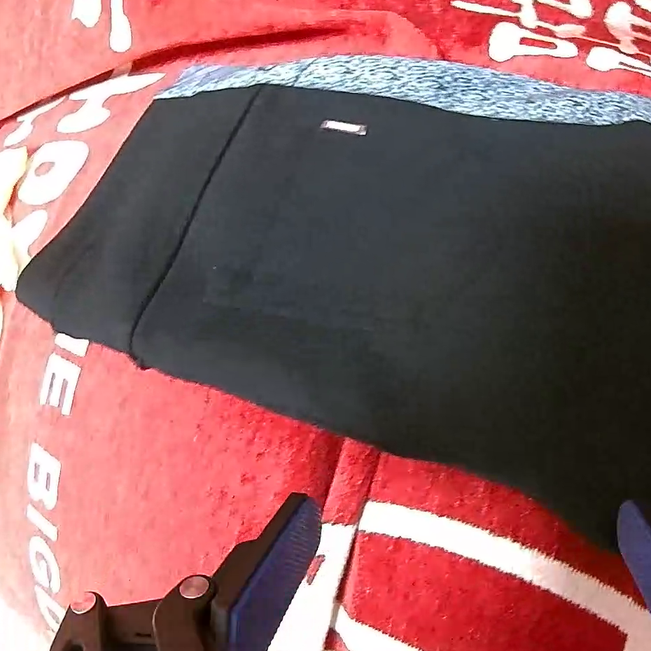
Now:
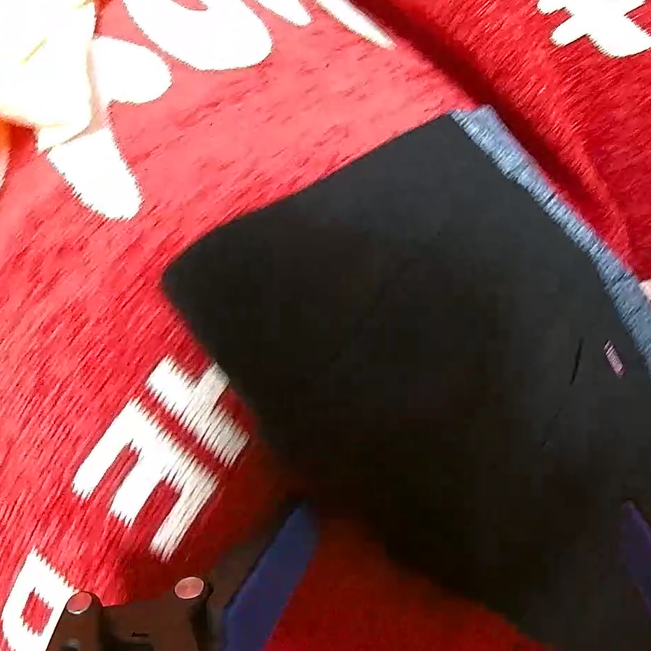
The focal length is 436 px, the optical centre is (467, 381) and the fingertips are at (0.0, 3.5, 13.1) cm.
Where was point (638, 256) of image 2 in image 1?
[456, 24]
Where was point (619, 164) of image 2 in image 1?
out of view
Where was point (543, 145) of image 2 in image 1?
[290, 32]
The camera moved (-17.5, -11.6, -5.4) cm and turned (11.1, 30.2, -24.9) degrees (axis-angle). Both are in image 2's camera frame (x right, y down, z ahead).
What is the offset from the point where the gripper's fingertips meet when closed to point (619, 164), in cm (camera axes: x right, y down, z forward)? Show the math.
Same point in image 1: out of view, so can't triangulate
Depth by eye ≈ 25.4 cm
Right of the camera ≈ 10.3 cm
Down from the camera ≈ -14.6 cm
From the fingertips = (right, down, depth) - fingertips = (10.3, -14.6, 25.4) - (0.0, 3.5, 13.1) = (10.3, -18.1, 12.3) cm
Between the fingers? no
